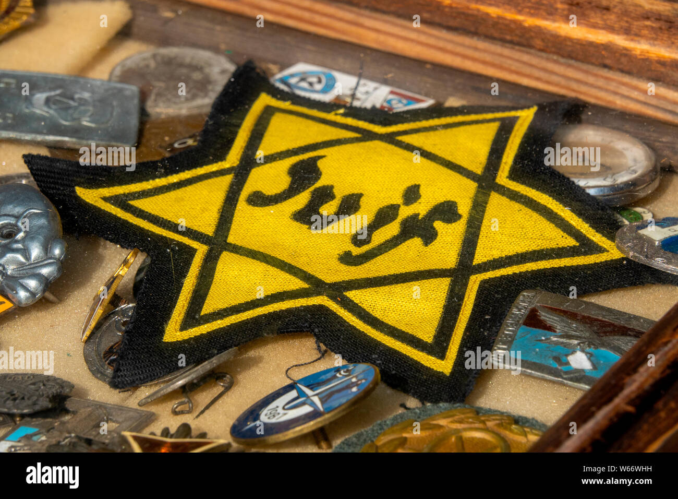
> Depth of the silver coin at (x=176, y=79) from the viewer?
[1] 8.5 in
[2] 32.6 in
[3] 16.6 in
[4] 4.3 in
1
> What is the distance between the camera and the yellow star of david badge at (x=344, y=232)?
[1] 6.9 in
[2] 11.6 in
1
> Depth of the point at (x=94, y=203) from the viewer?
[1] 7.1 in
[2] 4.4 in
1
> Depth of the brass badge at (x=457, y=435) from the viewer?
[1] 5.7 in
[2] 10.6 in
1
